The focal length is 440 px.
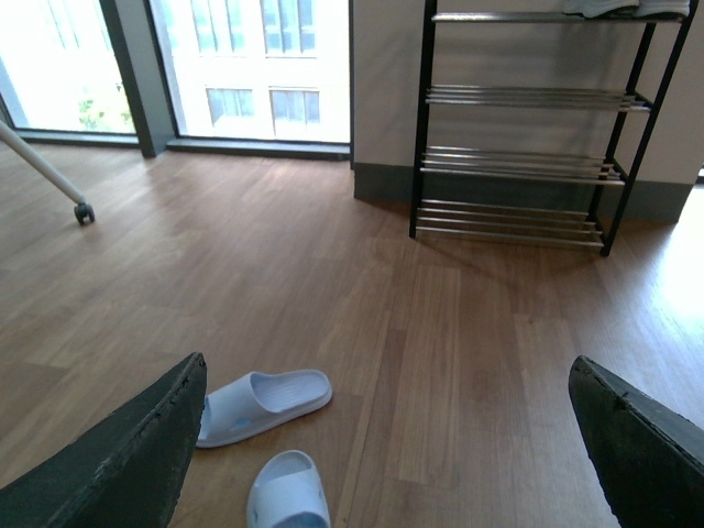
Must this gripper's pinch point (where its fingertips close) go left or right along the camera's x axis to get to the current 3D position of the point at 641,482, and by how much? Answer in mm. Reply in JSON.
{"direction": "right", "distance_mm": 43}

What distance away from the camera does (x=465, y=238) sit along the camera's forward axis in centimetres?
121.6

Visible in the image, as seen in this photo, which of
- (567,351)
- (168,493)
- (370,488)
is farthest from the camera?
(567,351)

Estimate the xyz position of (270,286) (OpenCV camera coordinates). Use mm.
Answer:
(-189, 40, 1009)

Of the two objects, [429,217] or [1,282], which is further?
[429,217]

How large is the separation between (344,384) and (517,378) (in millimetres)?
305

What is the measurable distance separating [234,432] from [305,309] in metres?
0.33

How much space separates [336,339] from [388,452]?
0.26m

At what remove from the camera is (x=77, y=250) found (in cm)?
112.9

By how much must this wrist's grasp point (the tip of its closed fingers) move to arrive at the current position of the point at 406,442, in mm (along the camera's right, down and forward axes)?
(76, 245, 572)

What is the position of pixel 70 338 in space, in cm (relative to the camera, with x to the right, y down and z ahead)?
(-55.7, 13.7, 86.0)

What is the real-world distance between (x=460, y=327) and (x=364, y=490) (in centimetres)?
39.5

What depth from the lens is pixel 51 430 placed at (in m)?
0.69

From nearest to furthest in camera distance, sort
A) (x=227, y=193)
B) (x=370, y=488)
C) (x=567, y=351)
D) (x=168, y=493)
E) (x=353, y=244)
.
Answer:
(x=168, y=493)
(x=370, y=488)
(x=567, y=351)
(x=353, y=244)
(x=227, y=193)

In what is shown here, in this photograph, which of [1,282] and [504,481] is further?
[1,282]

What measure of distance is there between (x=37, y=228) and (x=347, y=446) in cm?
111.2

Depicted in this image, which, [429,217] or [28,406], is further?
[429,217]

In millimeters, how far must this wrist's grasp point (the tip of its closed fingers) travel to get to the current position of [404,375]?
707

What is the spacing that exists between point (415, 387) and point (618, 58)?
971mm

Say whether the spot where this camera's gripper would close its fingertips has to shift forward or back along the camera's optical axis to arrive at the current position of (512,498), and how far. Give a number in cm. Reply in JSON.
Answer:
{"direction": "forward", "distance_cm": 49.9}

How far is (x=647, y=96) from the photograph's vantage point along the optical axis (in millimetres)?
1118

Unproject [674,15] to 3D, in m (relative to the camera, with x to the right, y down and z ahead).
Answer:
(0.593, -0.466, 0.800)

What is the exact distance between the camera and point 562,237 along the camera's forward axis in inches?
48.40

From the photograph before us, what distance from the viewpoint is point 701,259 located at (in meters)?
1.12

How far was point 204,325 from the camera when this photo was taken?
89.4cm

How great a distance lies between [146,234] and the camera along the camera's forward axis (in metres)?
1.21

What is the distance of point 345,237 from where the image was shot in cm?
121.5
